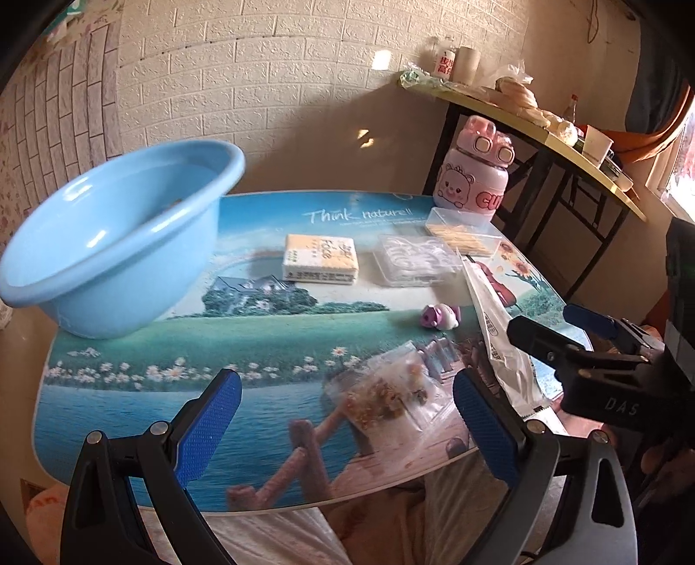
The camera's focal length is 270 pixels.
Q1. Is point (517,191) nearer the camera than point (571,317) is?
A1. No.

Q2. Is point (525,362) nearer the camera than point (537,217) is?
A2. Yes.

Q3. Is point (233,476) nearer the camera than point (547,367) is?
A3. Yes.

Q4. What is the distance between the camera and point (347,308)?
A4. About 0.214 m.

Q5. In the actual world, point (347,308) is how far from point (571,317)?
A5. Somewhere around 0.206 m.

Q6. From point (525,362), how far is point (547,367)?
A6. I get 0.061 m.

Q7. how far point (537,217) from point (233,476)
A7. Close to 1.659 m.

